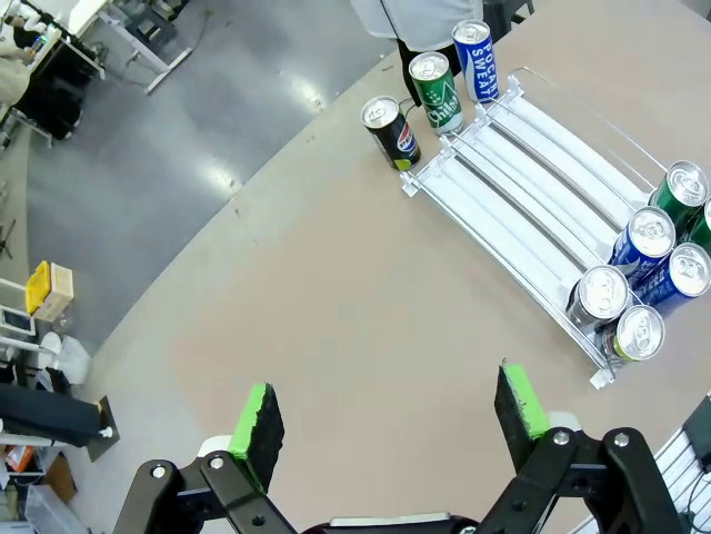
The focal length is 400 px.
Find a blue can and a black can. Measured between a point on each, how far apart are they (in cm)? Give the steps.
Blue can: pixel (648, 238), depth ≈ 30.4 cm
Black can: pixel (381, 116), depth ≈ 48.6 cm
Offset in the image plane ≈ 29.1 cm
Depth offset = 48.6 - 30.4 = 18.2 cm
Distance = √(offset in the image plane² + depth offset²) = √(29.1² + 18.2²) = 34.3 cm
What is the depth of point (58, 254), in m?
2.534
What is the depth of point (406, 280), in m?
0.532
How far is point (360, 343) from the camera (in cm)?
53.2
